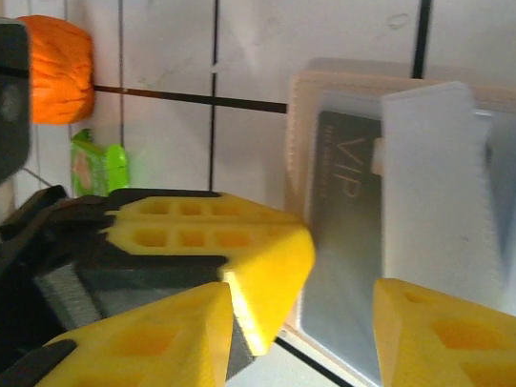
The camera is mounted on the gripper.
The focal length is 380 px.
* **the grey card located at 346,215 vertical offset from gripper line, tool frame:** Up: 0.3 cm
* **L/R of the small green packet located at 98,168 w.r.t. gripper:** Left
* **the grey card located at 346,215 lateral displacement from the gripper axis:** Right: 1.5 cm
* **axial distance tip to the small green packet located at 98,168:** 14.7 cm
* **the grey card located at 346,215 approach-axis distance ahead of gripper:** 3.3 cm
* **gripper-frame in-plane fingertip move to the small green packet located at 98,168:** Left: 12.8 cm / down: 4.0 cm
